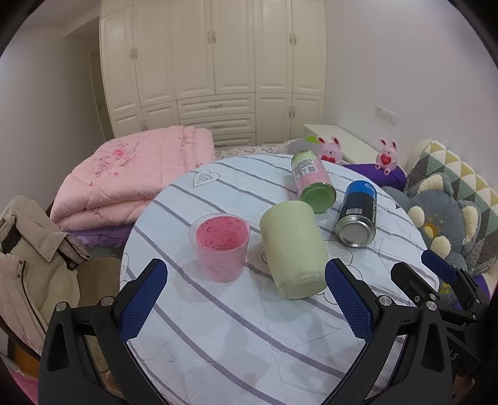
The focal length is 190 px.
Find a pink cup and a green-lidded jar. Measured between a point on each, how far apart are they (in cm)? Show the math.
Pink cup: at (218, 238), depth ≈ 25.6 cm
Green-lidded jar: at (315, 189), depth ≈ 30.0 cm
Offset in the image plane ≈ 16.7 cm
Depth offset = 30.0 - 25.6 = 4.4 cm
Distance = √(offset in the image plane² + depth offset²) = √(16.7² + 4.4²) = 17.3 cm
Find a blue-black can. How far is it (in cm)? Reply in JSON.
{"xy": [355, 226], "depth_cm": 24.0}
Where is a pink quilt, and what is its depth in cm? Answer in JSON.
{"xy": [109, 189], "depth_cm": 69.8}
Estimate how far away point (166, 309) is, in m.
0.20
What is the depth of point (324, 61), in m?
1.51
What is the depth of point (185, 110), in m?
1.72
